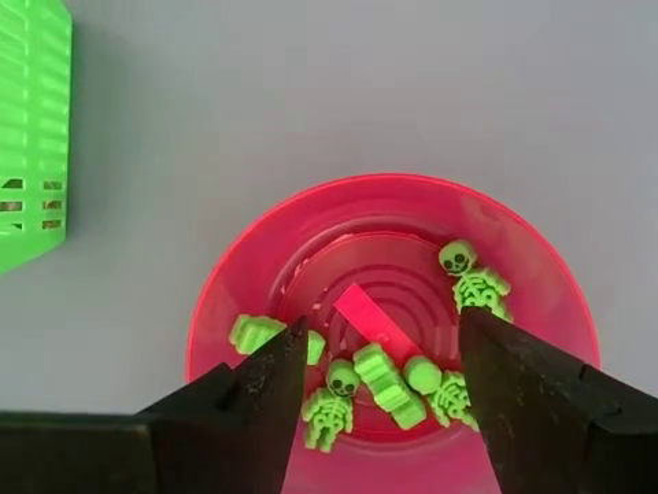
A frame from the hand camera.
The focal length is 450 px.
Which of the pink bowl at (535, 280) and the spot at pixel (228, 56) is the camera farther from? spot at pixel (228, 56)
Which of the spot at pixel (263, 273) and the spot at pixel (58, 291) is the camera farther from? spot at pixel (58, 291)
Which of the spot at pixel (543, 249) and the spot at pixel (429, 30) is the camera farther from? spot at pixel (429, 30)
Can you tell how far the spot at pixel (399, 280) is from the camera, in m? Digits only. 0.164
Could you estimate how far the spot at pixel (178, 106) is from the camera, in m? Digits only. 0.170
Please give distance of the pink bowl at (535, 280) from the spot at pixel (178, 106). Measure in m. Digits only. 0.141
